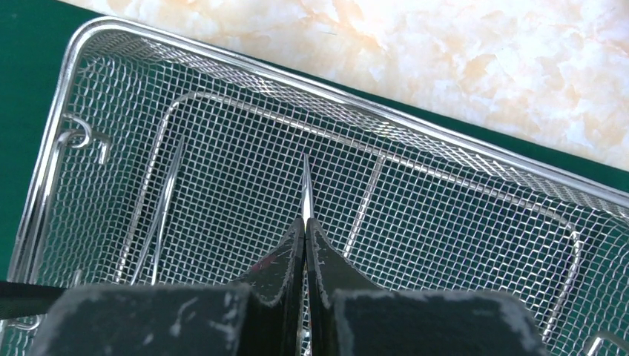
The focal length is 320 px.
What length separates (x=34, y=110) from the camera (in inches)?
9.46

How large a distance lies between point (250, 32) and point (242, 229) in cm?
14.1

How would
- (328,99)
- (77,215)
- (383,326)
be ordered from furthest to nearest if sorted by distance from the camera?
(77,215) → (328,99) → (383,326)

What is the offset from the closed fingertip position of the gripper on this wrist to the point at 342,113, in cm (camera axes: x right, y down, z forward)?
(2.1, -6.2, 4.9)

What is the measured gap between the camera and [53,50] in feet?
0.776

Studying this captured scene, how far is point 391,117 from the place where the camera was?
15.8cm

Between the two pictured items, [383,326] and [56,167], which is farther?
[56,167]

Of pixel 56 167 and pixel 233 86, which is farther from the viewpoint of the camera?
pixel 233 86

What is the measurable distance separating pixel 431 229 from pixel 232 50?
7.43 inches

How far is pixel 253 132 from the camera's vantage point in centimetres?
22.8

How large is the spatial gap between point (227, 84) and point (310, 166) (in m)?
0.082

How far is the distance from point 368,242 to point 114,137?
189mm

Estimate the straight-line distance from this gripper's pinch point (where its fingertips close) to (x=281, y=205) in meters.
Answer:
0.083

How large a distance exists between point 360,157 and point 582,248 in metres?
0.162

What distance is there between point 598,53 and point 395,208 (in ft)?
0.557

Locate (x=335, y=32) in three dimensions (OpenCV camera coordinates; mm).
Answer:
(15, -103, 223)

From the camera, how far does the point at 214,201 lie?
0.232 metres

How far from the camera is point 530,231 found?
0.709 feet

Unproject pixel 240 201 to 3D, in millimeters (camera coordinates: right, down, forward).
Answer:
(-53, 15, 229)

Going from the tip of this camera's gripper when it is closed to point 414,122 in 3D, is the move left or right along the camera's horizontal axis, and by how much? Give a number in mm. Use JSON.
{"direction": "right", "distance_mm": 53}

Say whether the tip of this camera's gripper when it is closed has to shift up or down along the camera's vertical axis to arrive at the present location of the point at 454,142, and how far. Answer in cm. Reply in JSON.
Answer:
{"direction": "up", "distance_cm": 3.9}

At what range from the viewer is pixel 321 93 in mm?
159

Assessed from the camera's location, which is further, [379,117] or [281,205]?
[281,205]

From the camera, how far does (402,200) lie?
0.734 feet

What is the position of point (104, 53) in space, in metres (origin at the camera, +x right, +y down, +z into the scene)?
(-0.120, -0.073, 0.182)

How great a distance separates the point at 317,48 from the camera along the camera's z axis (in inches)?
8.84

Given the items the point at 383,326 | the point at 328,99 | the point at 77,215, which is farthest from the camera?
the point at 77,215
